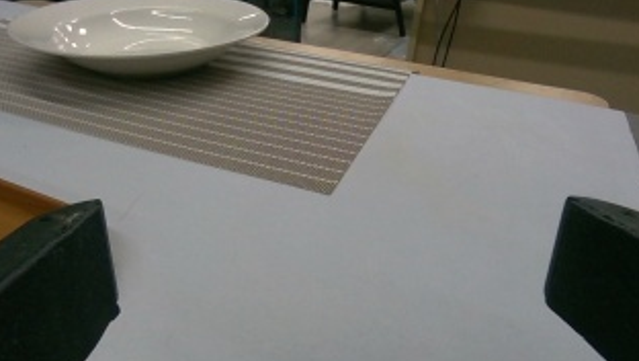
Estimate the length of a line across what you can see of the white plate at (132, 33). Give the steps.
True size: about 19.0 cm
Opposite edges: (9, 33), (257, 33)
Apparent size = 257 - 9 = 248 px
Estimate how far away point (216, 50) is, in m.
0.340
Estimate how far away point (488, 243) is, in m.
0.211
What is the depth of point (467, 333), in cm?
16.9
